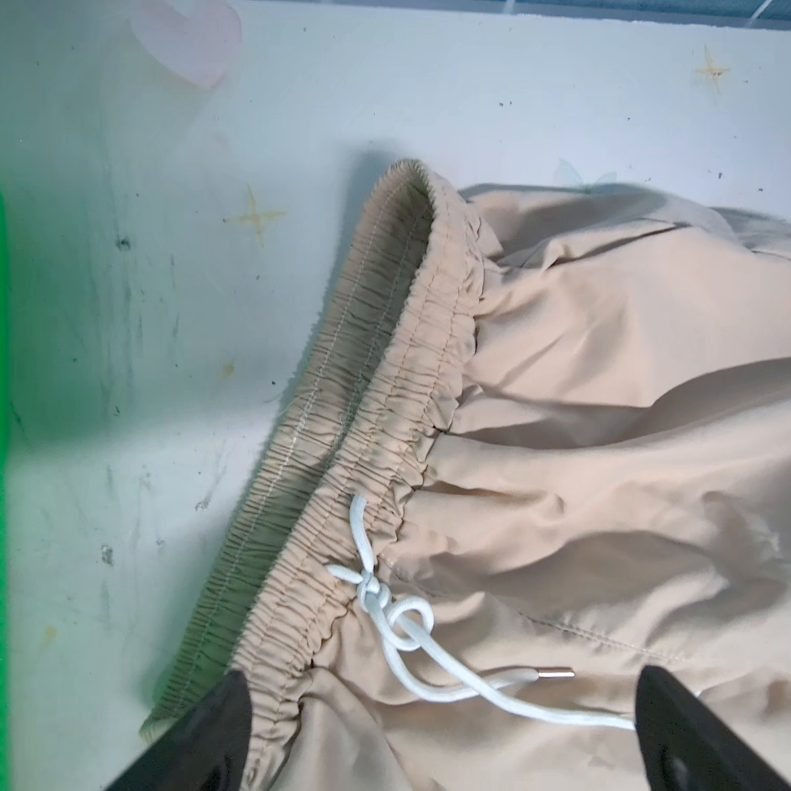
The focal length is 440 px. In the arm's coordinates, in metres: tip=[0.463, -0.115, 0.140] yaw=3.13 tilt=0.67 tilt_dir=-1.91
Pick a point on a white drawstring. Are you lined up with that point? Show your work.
White drawstring: at (385, 611)
Going straight down, the gripper lands at: (376, 592)
Error right in the image ≈ 0.004 m
Error up in the image ≈ -0.008 m
Image right, in the arm's axes = (cos(yaw), sin(yaw)) = (cos(3.13), sin(3.13)) = (-1.000, 0.012)
Image up, in the arm's axes = (-sin(yaw), cos(yaw)) = (-0.012, -1.000)
Move = error right × image right + error up × image up = 0.004 × (-1.000, 0.012) + (-0.008) × (-0.012, -1.000) = (-0.004, 0.008) m
New position = tip + move = (0.463, -0.115) + (-0.004, 0.008) = (0.459, -0.107) m
Length of the move = √((-0.004)² + 0.008²) = 0.009 m
Lined up (within 0.02 m)? 0.009 < 0.02, so yes
